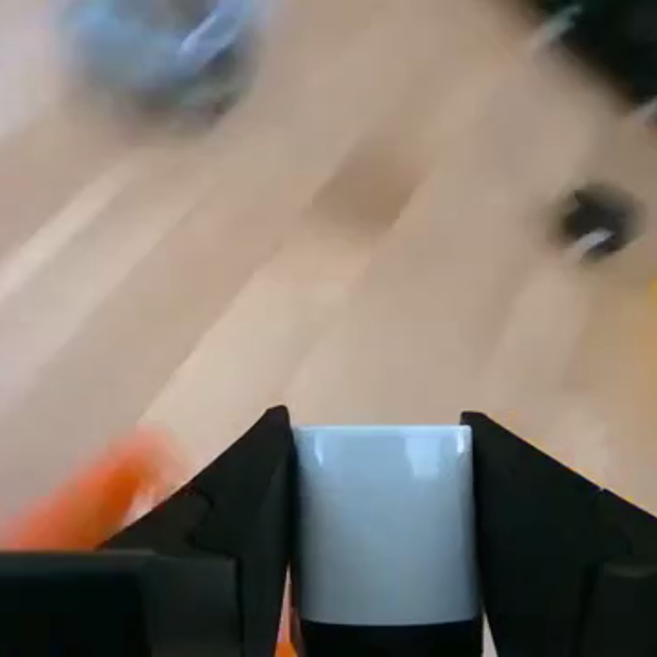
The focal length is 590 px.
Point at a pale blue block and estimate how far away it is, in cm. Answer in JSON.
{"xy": [384, 521], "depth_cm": 8.7}
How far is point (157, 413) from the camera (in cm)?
27.5
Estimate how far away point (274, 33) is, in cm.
39.8
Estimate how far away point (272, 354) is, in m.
0.308
